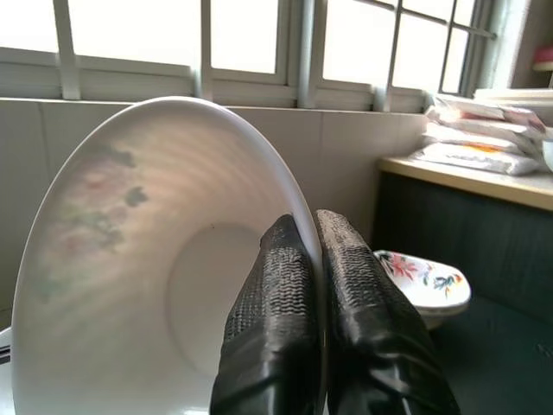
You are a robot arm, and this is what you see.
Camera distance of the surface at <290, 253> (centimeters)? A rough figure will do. roughly 7 centimeters
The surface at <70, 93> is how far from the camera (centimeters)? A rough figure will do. roughly 42 centimeters
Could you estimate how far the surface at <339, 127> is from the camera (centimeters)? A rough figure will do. roughly 60 centimeters
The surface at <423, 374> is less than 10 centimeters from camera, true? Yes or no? yes
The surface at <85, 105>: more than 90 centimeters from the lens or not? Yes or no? no
